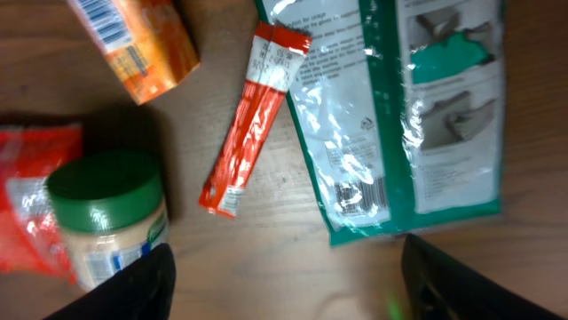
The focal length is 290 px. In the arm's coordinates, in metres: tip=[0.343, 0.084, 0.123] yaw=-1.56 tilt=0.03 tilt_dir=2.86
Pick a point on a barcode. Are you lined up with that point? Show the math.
Barcode: pixel (361, 196)
Spot straight below the gripper: (283, 129)
Offset right in the image ≈ 0.059 m
Offset up in the image ≈ -0.049 m
Image right, in the arm's axes = (cos(yaw), sin(yaw)) = (cos(-1.56), sin(-1.56)) = (0.011, -1.000)
Image up, in the arm's axes = (-sin(yaw), cos(yaw)) = (1.000, 0.011)
Move = offset right × image right + offset up × image up = 0.059 × (0.011, -1.000) + (-0.049) × (1.000, 0.011) = (-0.048, -0.060) m
New position = tip + move = (0.343, 0.084) + (-0.048, -0.060) = (0.295, 0.024) m
Length of the move = √((-0.048)² + (-0.060)²) = 0.077 m
Lined up (within 0.02 m)? 0.077 ≥ 0.02, so no
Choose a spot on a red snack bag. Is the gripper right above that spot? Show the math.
Red snack bag: pixel (280, 45)
Spot straight below the gripper: (283, 129)
Offset right in the image ≈ -0.002 m
Offset up in the image ≈ 0.059 m
Image right, in the arm's axes = (cos(yaw), sin(yaw)) = (cos(-1.56), sin(-1.56)) = (0.011, -1.000)
Image up, in the arm's axes = (-sin(yaw), cos(yaw)) = (1.000, 0.011)
Move = offset right × image right + offset up × image up = -0.002 × (0.011, -1.000) + 0.059 × (1.000, 0.011) = (0.059, 0.003) m
New position = tip + move = (0.343, 0.084) + (0.059, 0.003) = (0.402, 0.087) m
Length of the move = √(0.059² + 0.003²) = 0.059 m
Lined up (within 0.02 m)? 0.059 ≥ 0.02, so no
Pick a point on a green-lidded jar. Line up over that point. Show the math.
Green-lidded jar: pixel (105, 190)
Spot straight below the gripper: (283, 129)
Offset right in the image ≈ -0.107 m
Offset up in the image ≈ -0.020 m
Image right, in the arm's axes = (cos(yaw), sin(yaw)) = (cos(-1.56), sin(-1.56)) = (0.011, -1.000)
Image up, in the arm's axes = (-sin(yaw), cos(yaw)) = (1.000, 0.011)
Move = offset right × image right + offset up × image up = -0.107 × (0.011, -1.000) + (-0.020) × (1.000, 0.011) = (-0.021, 0.107) m
New position = tip + move = (0.343, 0.084) + (-0.021, 0.107) = (0.322, 0.191) m
Length of the move = √((-0.021)² + 0.107²) = 0.109 m
Already lined up (within 0.02 m)? 0.109 ≥ 0.02, so no
